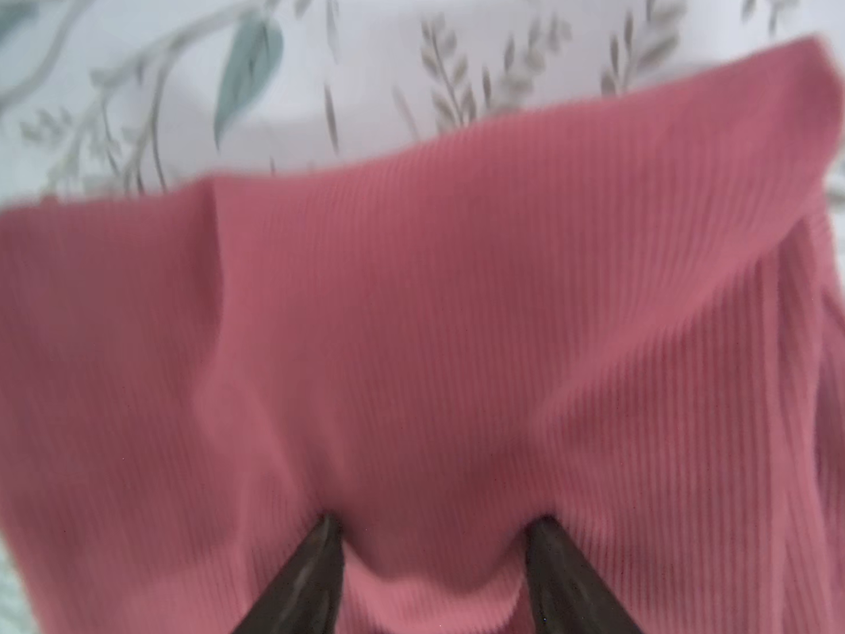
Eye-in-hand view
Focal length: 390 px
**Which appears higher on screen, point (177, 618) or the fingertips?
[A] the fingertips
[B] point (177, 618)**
[A]

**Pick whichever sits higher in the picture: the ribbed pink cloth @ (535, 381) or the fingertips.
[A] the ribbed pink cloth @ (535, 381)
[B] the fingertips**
[A]

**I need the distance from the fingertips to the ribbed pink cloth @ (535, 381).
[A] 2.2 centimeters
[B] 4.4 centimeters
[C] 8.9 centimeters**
[B]

